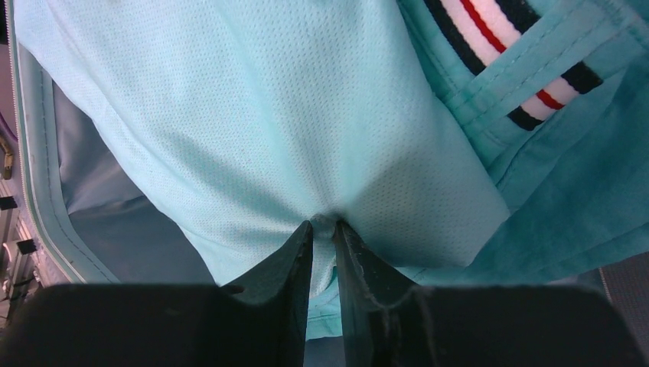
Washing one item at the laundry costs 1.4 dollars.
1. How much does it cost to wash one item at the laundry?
It costs 1.4 dollars to wash one item.
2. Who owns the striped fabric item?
I can't tell who owns it from the photo.
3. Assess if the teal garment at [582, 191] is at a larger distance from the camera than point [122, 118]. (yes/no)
no
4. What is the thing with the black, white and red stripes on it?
It is a piece of light teal fabric, which looks like a garment.
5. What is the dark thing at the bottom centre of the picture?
It is a black gripper with two fingers.
